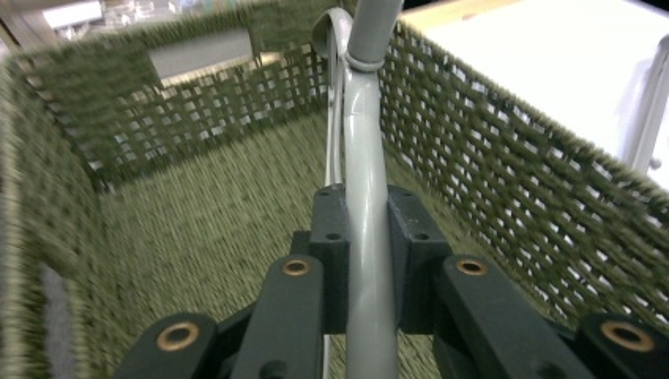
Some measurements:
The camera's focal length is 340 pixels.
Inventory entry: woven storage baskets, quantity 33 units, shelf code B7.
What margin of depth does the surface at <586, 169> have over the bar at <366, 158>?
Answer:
Roughly 6.4 cm.
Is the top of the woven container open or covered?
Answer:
Open at the top
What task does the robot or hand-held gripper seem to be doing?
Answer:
Moving a grey bar-like object into or out of a basket
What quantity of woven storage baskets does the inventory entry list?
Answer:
The entry lists 33 units of woven storage baskets.
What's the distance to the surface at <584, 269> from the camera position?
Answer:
Roughly 19.4 cm.
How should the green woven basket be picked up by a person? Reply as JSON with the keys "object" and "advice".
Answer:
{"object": "green woven basket", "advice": "Lift it by the cut-out handholds in its sides and avoid snagging the weave."}
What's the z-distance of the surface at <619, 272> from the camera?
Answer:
Roughly 17.7 cm.
